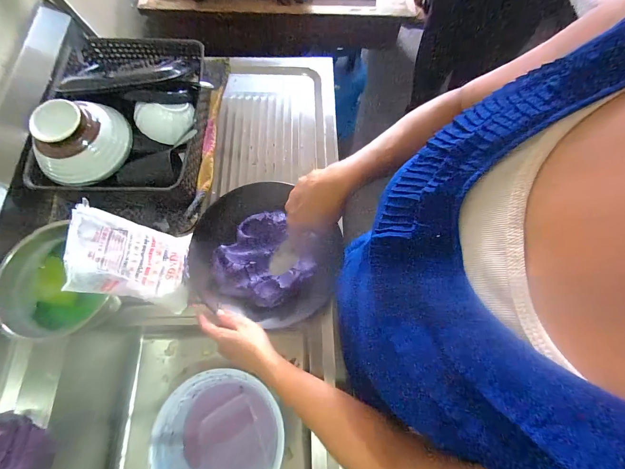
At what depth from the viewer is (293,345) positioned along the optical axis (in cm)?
71.7

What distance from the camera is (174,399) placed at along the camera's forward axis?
2.000 feet

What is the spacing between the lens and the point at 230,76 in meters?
0.678

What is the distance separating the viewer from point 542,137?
0.654 feet

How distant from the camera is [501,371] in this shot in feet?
0.553

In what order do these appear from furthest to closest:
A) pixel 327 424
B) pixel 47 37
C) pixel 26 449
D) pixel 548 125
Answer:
pixel 47 37
pixel 26 449
pixel 327 424
pixel 548 125

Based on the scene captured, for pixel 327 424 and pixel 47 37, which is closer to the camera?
pixel 327 424

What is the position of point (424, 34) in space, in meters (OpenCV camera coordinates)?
(0.393, -0.702, 1.046)

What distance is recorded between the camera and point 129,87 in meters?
0.522

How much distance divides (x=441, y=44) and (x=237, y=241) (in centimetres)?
105.9

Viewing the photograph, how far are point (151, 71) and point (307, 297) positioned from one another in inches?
19.44

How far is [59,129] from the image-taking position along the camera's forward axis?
17.69 inches

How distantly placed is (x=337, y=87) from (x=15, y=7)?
3.037 ft

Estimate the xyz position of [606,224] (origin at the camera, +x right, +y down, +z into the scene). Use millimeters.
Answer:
(171, -6, 173)

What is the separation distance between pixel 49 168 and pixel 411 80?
1.217m

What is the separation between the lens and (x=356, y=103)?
1.274 m

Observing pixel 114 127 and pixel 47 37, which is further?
pixel 47 37

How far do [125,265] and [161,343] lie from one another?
0.353 m

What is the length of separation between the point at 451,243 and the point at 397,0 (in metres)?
0.888

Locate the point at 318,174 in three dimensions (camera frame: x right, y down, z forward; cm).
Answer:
(0.8, -7.8, 38.4)

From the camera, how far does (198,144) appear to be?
0.606 m

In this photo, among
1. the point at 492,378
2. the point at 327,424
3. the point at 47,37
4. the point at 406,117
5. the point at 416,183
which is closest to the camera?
the point at 492,378
